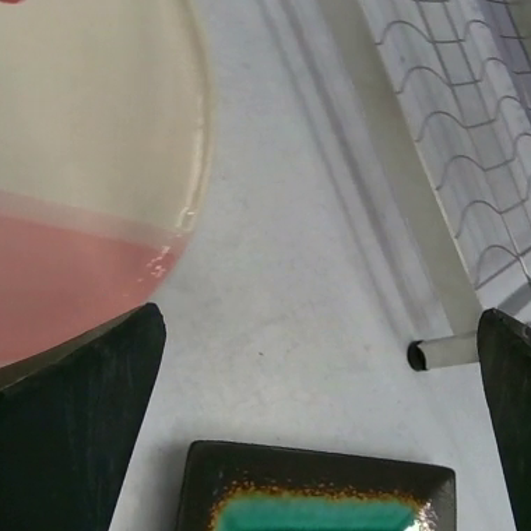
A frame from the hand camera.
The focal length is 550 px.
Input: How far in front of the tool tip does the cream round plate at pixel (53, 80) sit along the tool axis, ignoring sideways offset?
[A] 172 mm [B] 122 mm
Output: A
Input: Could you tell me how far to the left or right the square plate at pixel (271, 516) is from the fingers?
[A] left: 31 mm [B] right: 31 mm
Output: A
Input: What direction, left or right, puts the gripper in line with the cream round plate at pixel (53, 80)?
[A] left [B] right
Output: A
